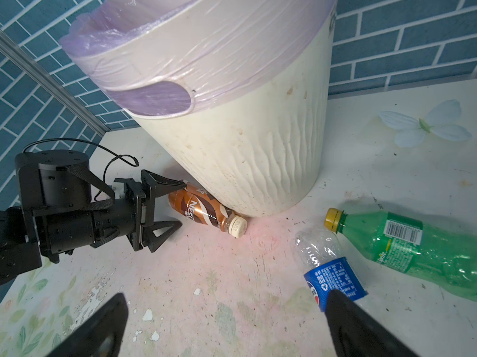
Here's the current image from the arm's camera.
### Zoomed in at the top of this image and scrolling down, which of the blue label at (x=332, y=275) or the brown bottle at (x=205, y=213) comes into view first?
the brown bottle

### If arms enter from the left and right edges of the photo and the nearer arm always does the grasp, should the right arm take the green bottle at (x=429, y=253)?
yes

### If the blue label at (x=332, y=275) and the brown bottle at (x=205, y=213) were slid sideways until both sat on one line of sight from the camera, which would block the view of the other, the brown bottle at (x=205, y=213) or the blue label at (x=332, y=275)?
the blue label

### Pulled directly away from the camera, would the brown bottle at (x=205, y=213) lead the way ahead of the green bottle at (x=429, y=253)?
yes

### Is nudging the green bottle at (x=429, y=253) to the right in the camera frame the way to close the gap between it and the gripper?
no

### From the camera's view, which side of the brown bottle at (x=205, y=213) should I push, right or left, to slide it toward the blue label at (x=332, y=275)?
left

